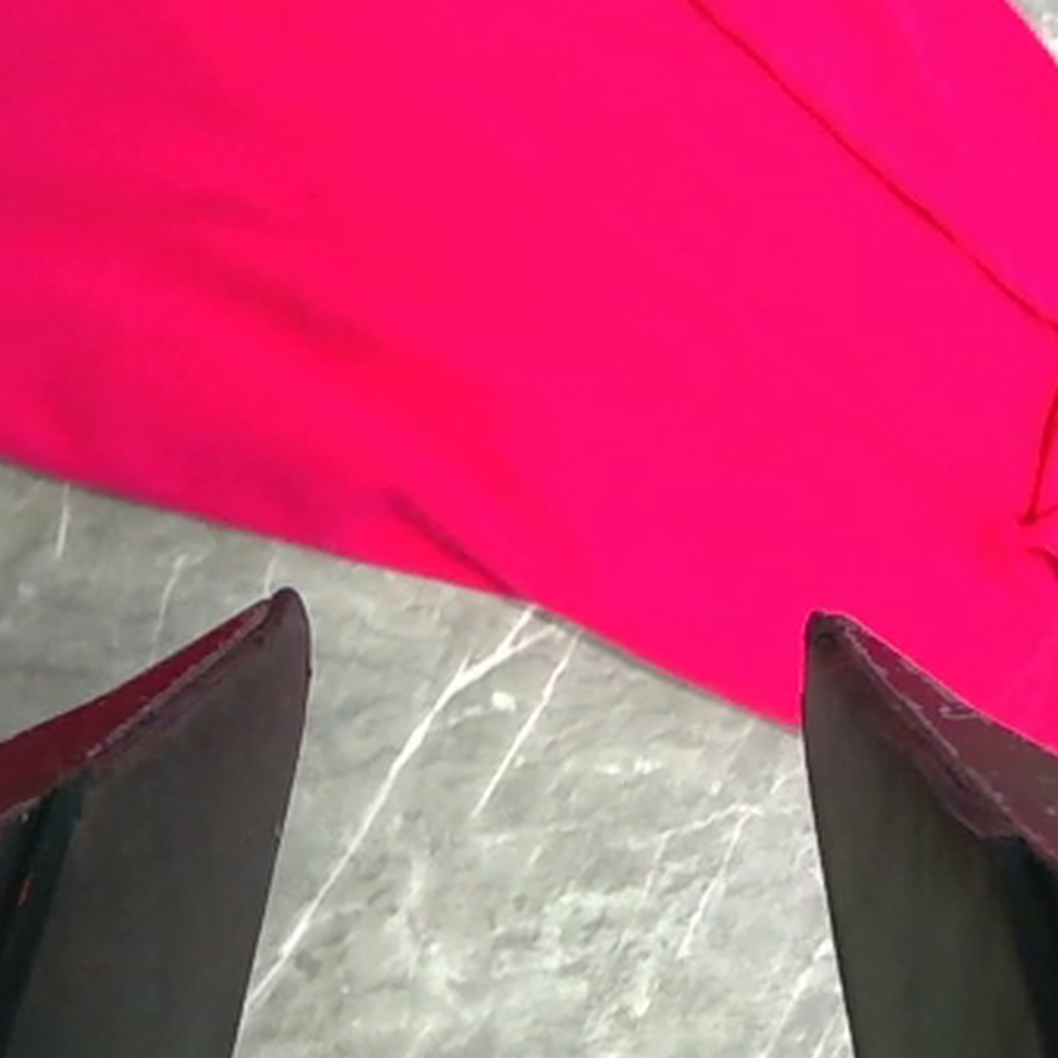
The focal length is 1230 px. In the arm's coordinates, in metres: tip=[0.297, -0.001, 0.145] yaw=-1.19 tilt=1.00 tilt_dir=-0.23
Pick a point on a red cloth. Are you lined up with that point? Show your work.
Red cloth: at (485, 160)
Spot straight below the gripper: (135, 512)
Error right in the image: about 0.084 m
Error up in the image: about 0.077 m
Image right, in the arm's axes = (cos(yaw), sin(yaw)) = (cos(-1.19), sin(-1.19)) = (0.372, -0.928)
Image up, in the arm's axes = (-sin(yaw), cos(yaw)) = (0.928, 0.372)
Move = error right * image right + error up * image up = 0.084 * (0.372, -0.928) + 0.077 * (0.928, 0.372) = (0.103, -0.049) m
Goal = tip + move = (0.297, -0.001) + (0.103, -0.049) = (0.400, -0.050) m
Length of the move = sqrt(0.103^2 + (-0.049)^2) = 0.114 m
Lined up (within 0.02 m)? 0.114 >= 0.02, so no
